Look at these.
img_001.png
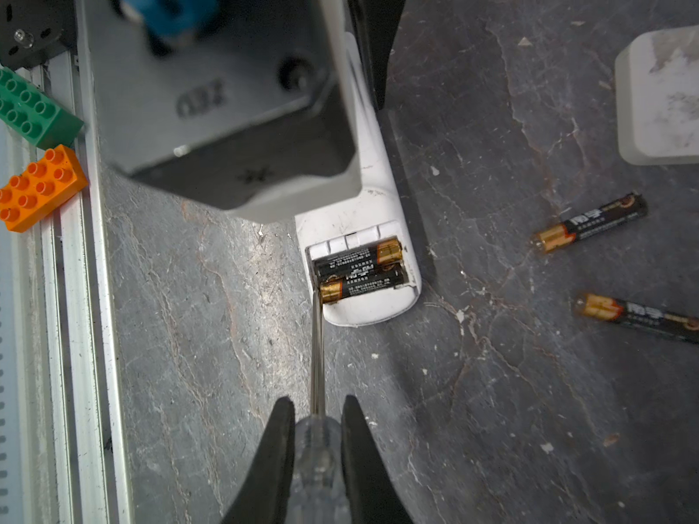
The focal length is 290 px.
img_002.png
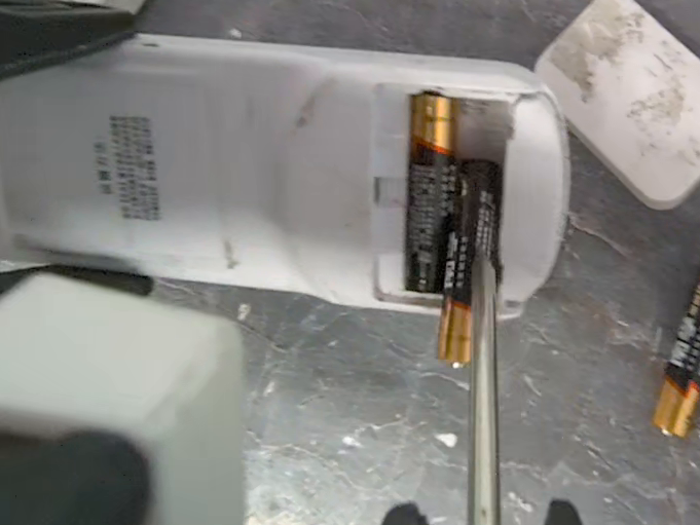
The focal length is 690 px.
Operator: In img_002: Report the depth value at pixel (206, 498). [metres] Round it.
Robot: 0.08m
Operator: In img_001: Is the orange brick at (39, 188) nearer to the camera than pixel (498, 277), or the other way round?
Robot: Pixel (498, 277)
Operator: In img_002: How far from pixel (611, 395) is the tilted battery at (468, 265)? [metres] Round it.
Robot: 0.06m
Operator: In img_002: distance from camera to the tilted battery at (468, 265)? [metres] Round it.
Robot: 0.15m
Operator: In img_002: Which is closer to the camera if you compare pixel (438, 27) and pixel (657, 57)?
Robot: Pixel (657, 57)
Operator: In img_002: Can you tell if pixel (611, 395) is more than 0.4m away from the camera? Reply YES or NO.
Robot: NO
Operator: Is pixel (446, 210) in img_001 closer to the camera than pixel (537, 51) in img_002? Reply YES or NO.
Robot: YES
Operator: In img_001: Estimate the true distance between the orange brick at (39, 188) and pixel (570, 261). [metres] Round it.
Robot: 0.33m
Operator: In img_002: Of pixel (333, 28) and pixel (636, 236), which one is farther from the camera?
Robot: Pixel (333, 28)
